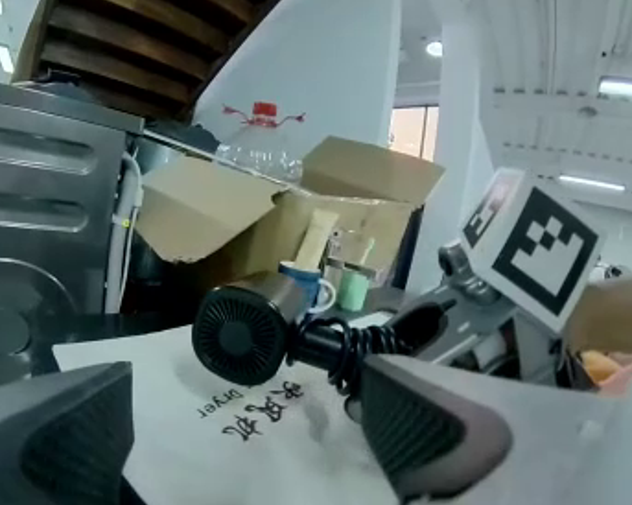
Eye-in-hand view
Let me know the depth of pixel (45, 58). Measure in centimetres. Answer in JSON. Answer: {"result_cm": 94.4}
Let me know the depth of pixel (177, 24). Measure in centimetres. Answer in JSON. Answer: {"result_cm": 122.3}
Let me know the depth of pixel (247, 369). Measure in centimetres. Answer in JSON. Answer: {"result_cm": 18.7}
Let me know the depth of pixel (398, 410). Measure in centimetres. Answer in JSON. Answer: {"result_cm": 7.4}
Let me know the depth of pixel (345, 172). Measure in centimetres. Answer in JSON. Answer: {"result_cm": 108.1}
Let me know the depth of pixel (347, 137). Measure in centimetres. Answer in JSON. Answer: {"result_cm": 121.8}
